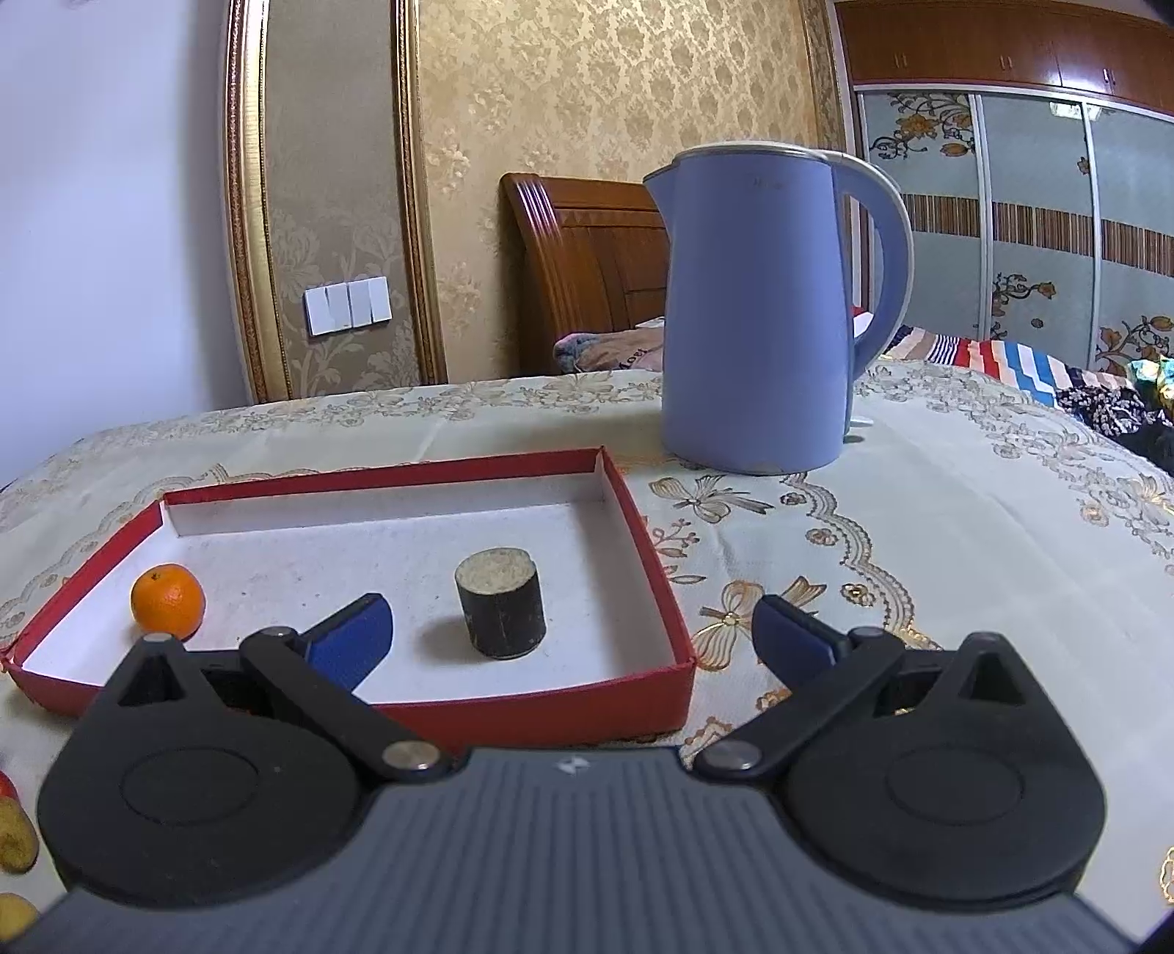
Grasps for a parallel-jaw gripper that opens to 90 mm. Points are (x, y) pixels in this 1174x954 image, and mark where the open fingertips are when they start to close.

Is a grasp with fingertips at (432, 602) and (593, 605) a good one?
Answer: Yes

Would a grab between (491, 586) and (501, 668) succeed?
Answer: Yes

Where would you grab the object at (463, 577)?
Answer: [[442, 631], [566, 611]]

